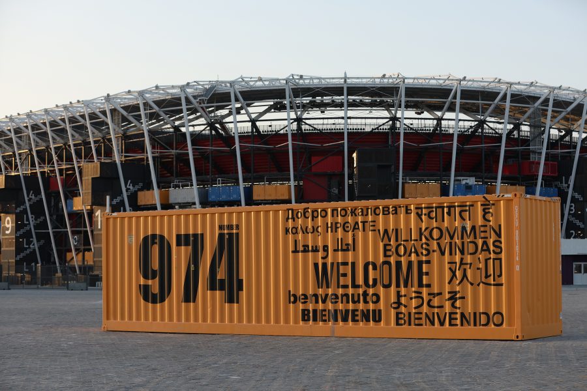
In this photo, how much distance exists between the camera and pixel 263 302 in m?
21.1

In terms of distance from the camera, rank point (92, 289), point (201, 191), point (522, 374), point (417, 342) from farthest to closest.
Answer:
point (201, 191) > point (92, 289) > point (417, 342) > point (522, 374)

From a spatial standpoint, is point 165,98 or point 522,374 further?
point 165,98

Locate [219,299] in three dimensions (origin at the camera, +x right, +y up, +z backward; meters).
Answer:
(-1.96, -2.75, -21.75)

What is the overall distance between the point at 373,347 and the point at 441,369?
156 inches

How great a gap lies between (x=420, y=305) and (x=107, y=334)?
8429 millimetres

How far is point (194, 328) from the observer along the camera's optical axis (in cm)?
2194

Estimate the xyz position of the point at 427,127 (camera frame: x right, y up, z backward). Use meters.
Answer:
(12.90, 6.56, -79.12)

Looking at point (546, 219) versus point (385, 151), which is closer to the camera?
point (546, 219)

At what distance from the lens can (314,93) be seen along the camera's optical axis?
74.7 meters

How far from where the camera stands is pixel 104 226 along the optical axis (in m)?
24.2

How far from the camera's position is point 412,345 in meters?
18.1

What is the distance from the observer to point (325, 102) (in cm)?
7712

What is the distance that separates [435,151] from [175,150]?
82.1 feet

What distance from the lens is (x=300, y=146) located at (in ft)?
257

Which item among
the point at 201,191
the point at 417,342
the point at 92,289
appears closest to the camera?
the point at 417,342

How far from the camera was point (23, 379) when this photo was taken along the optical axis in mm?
13172

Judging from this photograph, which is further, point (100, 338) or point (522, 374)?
point (100, 338)

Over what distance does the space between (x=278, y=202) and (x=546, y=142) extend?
82.8 ft

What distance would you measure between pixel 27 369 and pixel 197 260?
8189mm

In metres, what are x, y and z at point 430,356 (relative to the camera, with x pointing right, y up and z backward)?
(2.66, -3.11, -15.92)

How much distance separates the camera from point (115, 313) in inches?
917

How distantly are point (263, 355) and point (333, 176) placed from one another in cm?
6076
